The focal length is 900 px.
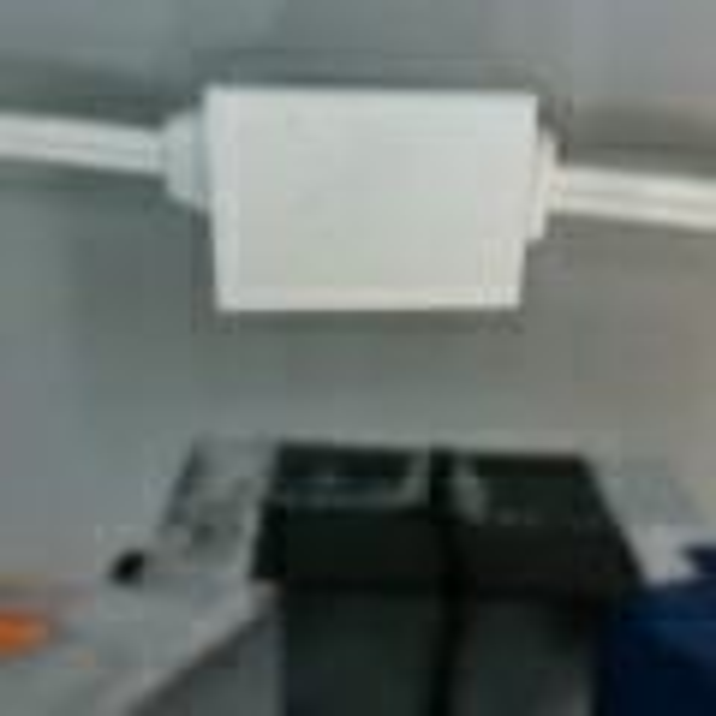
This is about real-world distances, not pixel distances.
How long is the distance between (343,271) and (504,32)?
44mm

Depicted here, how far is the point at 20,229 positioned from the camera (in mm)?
159

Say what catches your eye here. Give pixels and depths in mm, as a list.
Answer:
- white inline switch (372, 199): 123 mm

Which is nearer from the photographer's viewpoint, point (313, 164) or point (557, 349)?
point (313, 164)

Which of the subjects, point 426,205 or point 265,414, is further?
point 265,414

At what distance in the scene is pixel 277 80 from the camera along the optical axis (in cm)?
14.1

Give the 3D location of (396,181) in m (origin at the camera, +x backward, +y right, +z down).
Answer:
(-0.122, 0.001, -0.028)

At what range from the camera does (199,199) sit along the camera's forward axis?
0.450 ft

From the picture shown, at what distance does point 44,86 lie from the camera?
145mm

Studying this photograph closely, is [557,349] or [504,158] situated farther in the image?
[557,349]

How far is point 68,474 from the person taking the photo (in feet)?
0.598

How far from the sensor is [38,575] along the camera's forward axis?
0.195 m

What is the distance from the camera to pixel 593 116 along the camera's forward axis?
5.49 inches

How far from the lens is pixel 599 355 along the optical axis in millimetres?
160

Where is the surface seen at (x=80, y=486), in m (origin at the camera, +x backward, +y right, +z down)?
(-0.183, -0.062, 0.020)

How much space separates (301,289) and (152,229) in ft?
0.133

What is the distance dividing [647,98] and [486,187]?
35 mm
